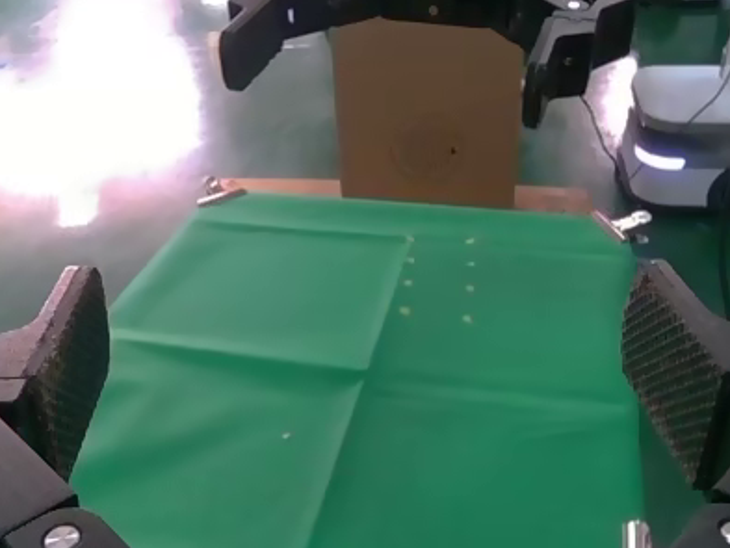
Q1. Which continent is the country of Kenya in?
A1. Kenya is in Africa.

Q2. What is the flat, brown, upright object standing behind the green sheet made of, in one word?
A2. Cardboard

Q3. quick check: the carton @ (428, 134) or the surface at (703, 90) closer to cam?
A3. the carton @ (428, 134)

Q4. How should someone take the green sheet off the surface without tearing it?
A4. Release the metal clips at its edges first, then lift the sheet away gently.

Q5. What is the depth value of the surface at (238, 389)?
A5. 0.83 m

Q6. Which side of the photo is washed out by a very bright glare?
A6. The upper left side is washed out by bright glare on the floor.

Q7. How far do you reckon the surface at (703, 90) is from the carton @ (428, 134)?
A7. 1.06 m

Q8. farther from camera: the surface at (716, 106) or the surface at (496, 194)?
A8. the surface at (716, 106)

